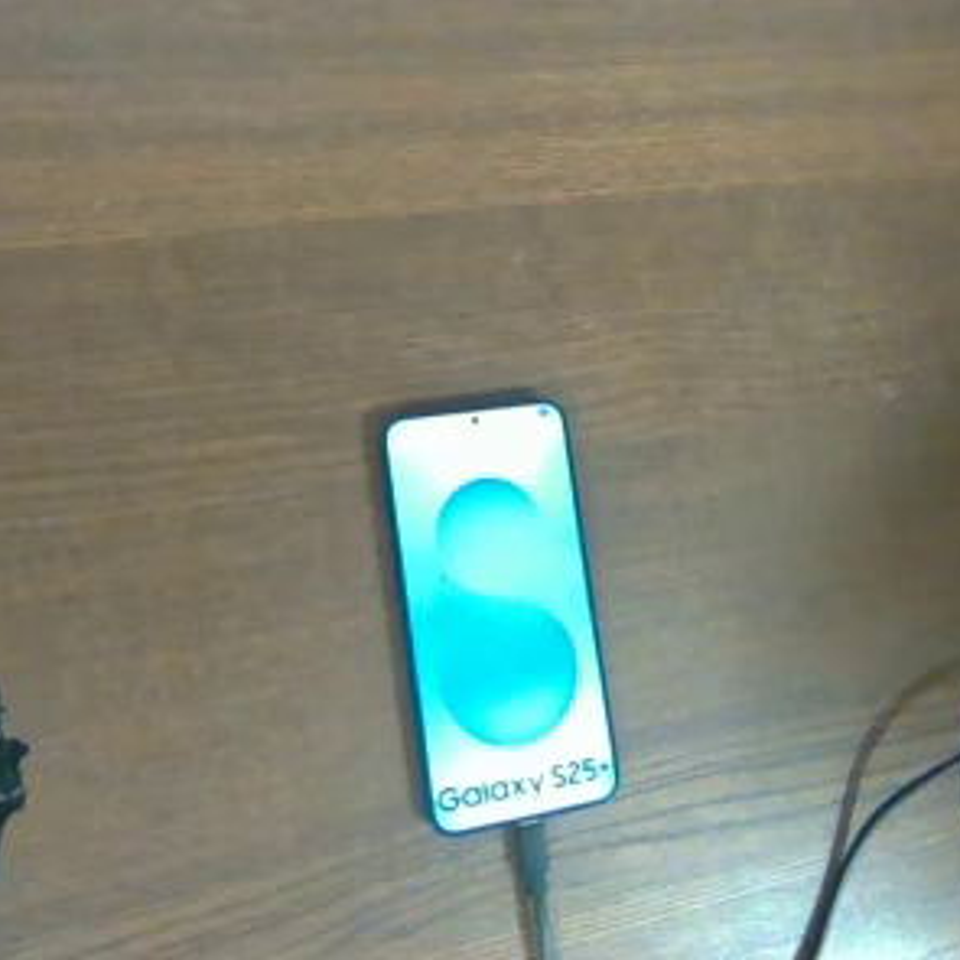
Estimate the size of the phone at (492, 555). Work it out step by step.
Real span ≈ 15.8 cm
Endpoints: (474, 406), (526, 816)
Span in the image = sqrt((526 - 474)^2 + (816 - 406)^2) = 413 px
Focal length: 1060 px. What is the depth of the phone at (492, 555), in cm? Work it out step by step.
Depth = focal length * real span / span in the image = 1060 * 15.8 / 413 = 40.6 cm
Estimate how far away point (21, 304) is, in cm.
39.2
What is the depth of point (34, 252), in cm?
39.6
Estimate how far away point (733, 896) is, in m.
0.425
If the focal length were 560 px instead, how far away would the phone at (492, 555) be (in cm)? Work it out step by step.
Depth = focal length * real span / span in the image = 560 * 15.8 / 413 = 21.4 cm
